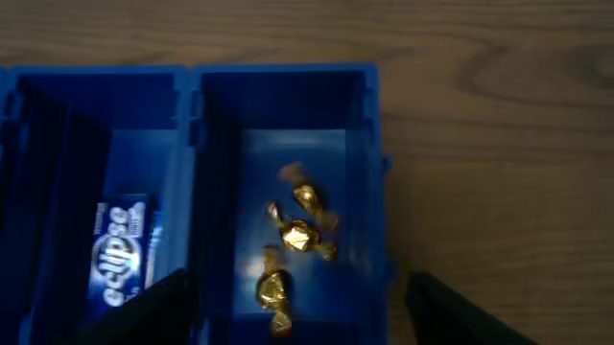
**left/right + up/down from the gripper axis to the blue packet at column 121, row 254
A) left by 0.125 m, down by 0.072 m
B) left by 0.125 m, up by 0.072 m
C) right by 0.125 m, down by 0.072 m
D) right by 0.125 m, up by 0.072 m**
A

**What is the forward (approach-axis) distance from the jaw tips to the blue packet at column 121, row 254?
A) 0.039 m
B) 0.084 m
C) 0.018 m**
B

